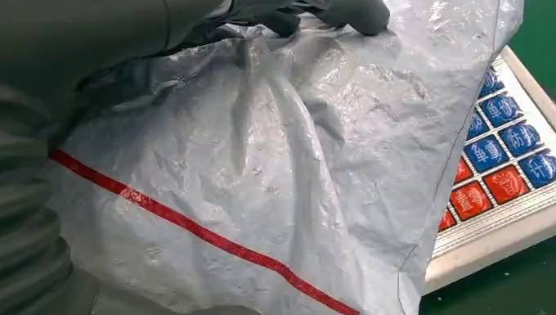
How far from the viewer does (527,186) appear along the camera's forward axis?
14.6 centimetres

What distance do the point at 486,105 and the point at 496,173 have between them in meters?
0.03

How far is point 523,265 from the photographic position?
6.06 inches

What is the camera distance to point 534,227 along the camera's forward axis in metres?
0.14

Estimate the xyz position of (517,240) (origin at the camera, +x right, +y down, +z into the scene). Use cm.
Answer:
(9.6, 3.3, 13.9)

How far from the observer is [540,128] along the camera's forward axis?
154mm

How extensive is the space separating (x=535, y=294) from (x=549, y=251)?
22 millimetres

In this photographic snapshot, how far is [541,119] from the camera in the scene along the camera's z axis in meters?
0.15

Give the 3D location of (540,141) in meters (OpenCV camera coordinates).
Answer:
(0.114, -0.007, 0.152)

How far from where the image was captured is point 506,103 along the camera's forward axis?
0.520 feet

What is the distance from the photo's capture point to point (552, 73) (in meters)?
0.24

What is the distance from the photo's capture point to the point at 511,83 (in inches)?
6.37

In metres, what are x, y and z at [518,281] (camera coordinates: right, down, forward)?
(0.105, 0.054, 0.151)

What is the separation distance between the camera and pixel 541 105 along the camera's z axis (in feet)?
0.52
